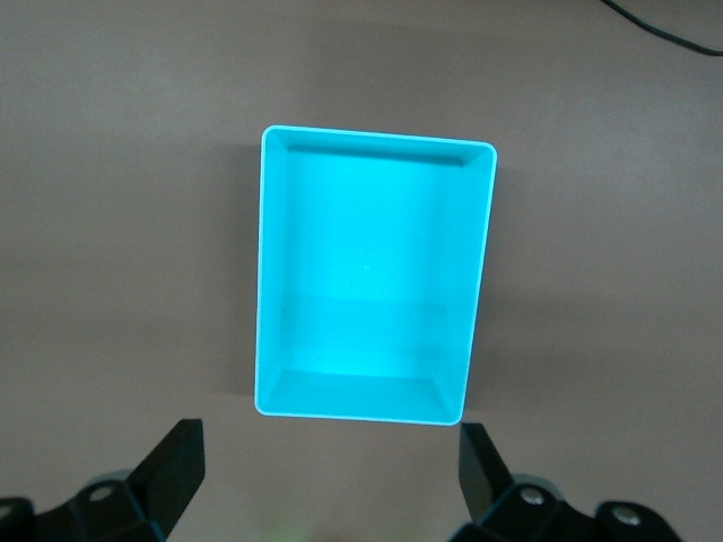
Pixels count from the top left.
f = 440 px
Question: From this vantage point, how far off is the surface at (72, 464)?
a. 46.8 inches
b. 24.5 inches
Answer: b.

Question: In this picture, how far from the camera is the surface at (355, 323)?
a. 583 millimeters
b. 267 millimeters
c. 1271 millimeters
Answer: a.

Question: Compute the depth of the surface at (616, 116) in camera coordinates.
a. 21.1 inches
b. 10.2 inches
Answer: a.

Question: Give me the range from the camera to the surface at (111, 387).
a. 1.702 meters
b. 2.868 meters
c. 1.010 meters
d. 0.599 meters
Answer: d.

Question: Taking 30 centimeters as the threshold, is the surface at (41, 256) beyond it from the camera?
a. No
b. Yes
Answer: b.

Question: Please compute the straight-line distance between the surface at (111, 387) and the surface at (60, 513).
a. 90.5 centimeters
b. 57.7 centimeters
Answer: b.

